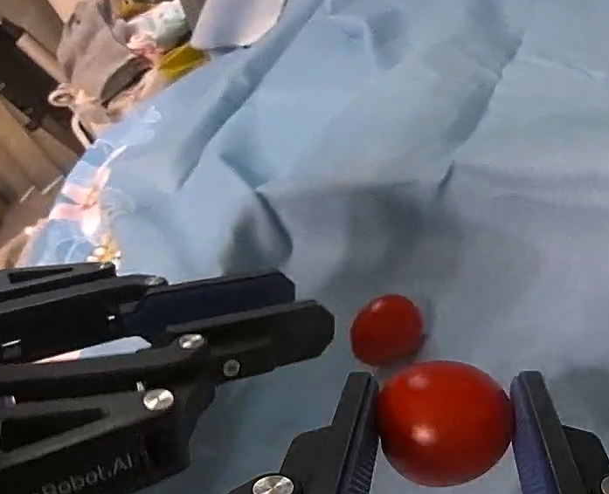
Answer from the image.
Query: Is point (1, 137) at less than 0.9 m from the camera? Yes or no?
Result: no
Query: Is point (36, 137) at less than 4 m from the camera? Yes or no?
Result: yes
Query: Is point (19, 181) at less than 4 m from the camera? Yes or no?
Result: yes
